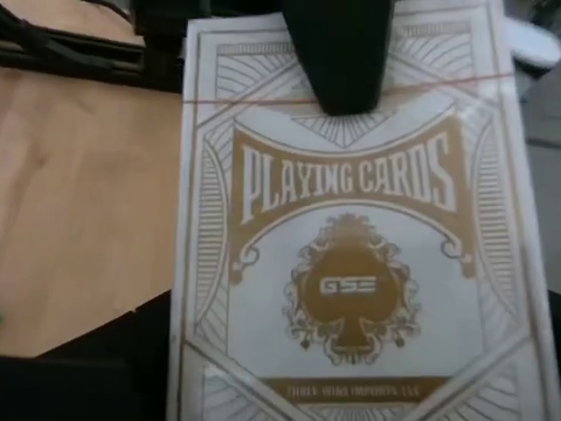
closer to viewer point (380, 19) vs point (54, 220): point (380, 19)
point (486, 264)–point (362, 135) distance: 3.3 centimeters
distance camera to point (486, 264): 6.3 centimeters
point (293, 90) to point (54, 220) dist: 43.2 centimeters
